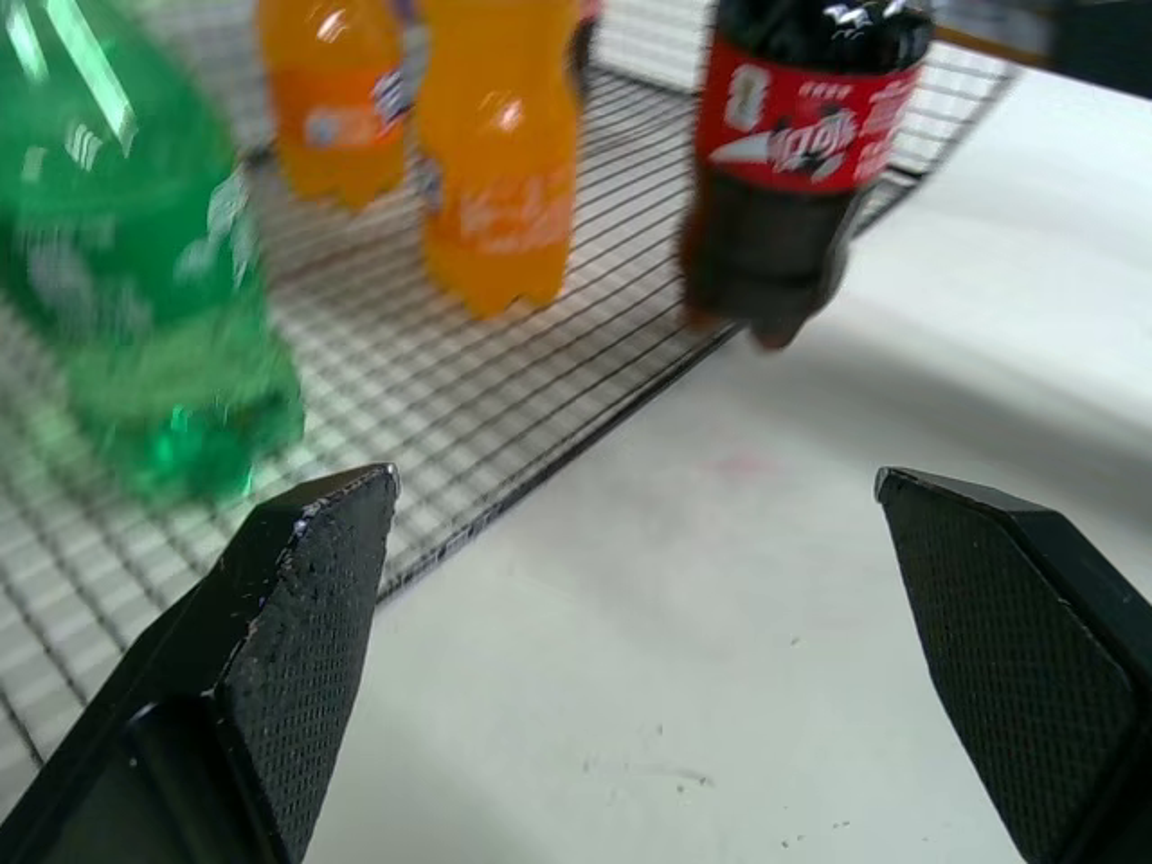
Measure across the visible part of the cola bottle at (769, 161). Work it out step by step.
Physical span ≈ 5.1 cm
Edges: (696, 149), (875, 180)
Span in the image = √((875 − 696)² + (180 − 149)²) = 182 px
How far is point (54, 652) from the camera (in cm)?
17.8
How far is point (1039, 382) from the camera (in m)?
0.286
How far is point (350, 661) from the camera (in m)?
0.083
